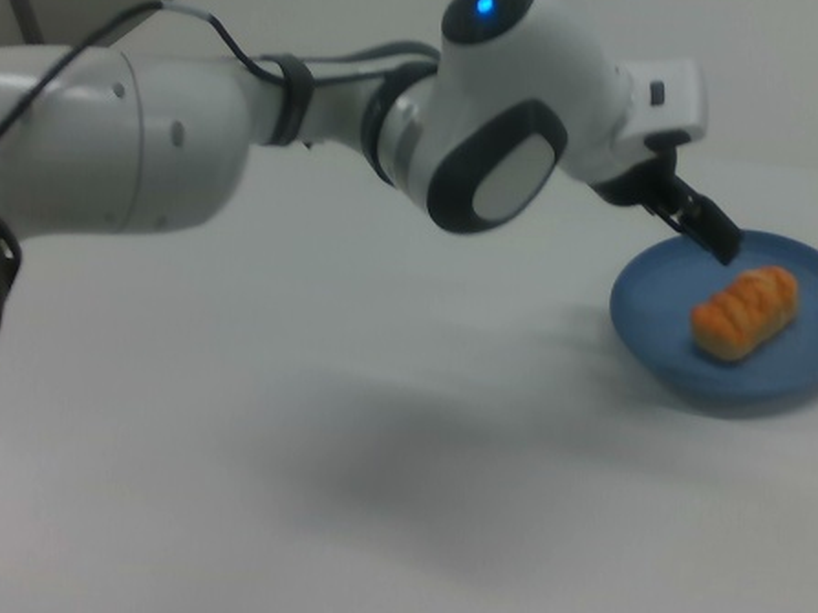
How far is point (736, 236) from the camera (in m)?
0.890
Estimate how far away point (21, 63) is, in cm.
60.1
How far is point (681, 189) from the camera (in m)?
0.884
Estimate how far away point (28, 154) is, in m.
0.586
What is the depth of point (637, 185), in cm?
86.1
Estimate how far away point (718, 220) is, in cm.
87.4
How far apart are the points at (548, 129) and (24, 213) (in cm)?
34.8
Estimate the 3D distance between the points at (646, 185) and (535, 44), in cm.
19.0
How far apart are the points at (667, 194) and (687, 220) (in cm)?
2.8
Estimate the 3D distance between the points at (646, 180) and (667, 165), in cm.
2.1
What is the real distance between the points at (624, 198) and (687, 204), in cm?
4.9
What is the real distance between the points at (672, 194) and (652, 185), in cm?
2.6
